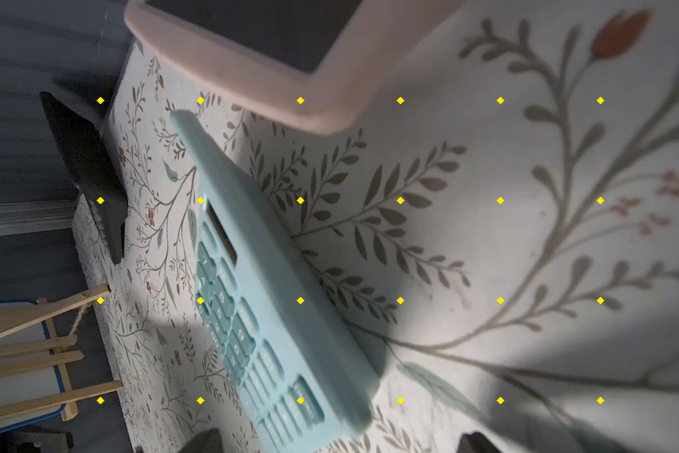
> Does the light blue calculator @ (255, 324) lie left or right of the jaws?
left
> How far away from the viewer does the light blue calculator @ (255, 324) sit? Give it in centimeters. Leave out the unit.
13.3
